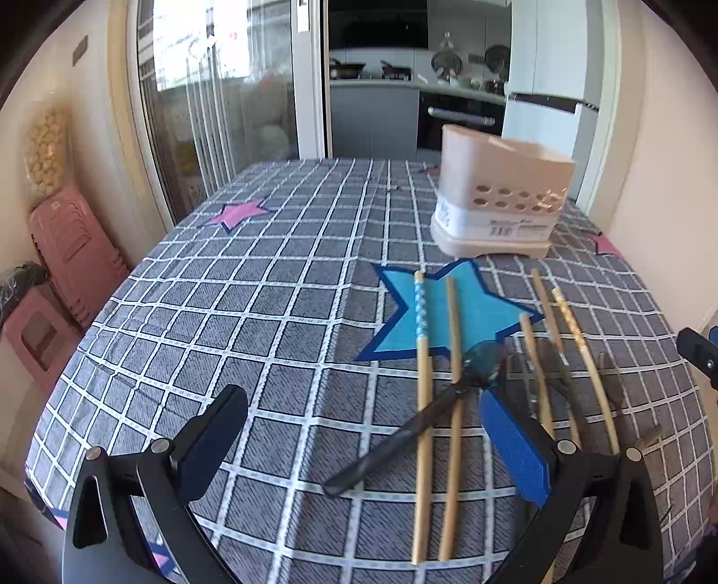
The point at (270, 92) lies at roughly 512 millimeters from the camera.
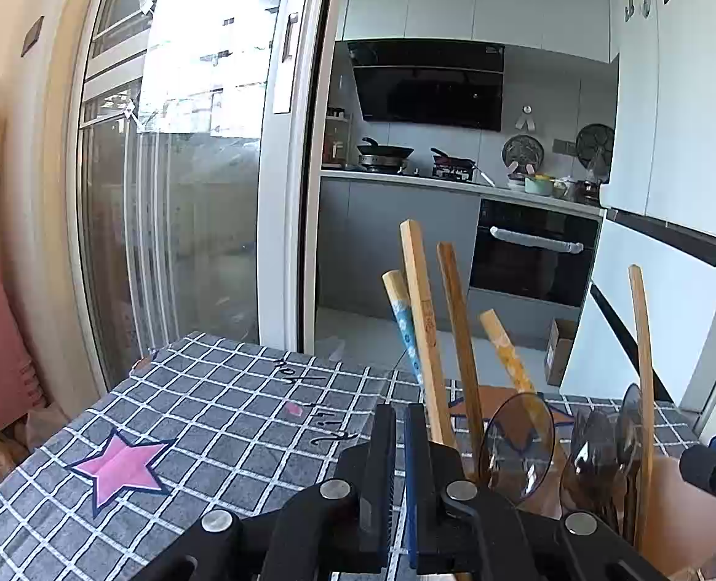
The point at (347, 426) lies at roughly 380 millimeters from the camera.
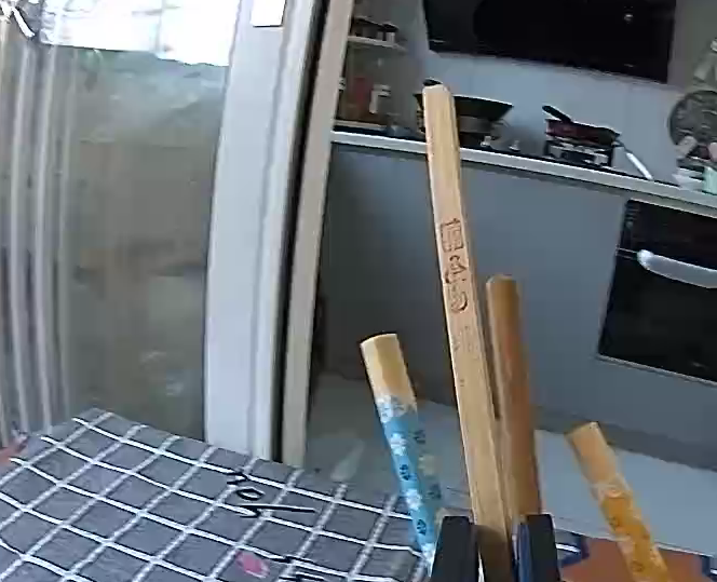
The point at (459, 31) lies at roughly 2252 millimeters from the camera.
